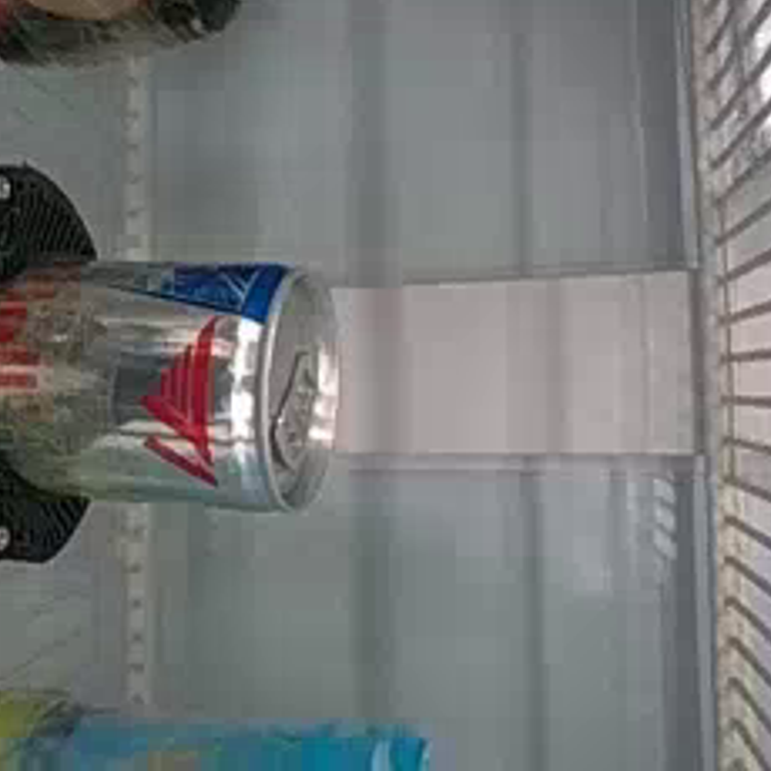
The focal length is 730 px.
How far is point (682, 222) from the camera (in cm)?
34.2
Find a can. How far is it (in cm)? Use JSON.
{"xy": [139, 377], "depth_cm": 14.1}
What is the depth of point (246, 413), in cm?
13.8
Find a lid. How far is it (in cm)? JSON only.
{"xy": [296, 393], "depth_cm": 15.0}
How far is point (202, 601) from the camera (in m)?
0.399
